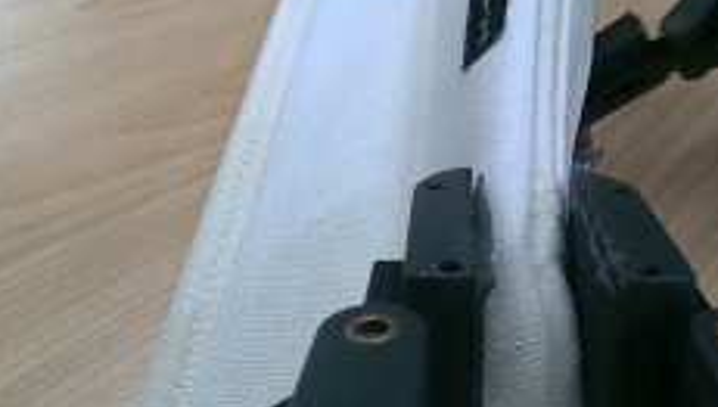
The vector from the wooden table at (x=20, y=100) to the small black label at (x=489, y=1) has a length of 14.5 cm.
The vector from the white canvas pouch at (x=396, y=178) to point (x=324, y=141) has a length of 2.7 cm.
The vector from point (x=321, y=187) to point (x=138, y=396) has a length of 7.1 cm.
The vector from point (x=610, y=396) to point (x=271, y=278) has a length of 11.5 cm.
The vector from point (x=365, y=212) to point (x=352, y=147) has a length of 2.4 cm.
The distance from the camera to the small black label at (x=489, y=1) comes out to 16.9 cm.
